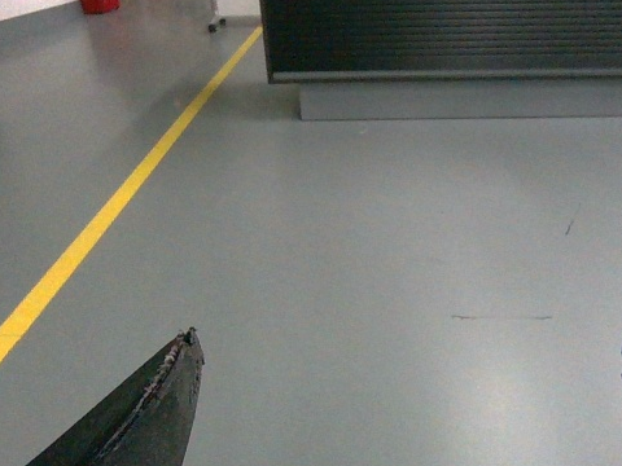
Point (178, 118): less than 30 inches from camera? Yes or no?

No.

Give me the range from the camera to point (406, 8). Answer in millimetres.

1543

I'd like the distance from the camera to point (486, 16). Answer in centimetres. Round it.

153

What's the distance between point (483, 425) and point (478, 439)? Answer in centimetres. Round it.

3

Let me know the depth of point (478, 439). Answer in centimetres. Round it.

73

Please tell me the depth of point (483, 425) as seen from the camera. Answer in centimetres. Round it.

74

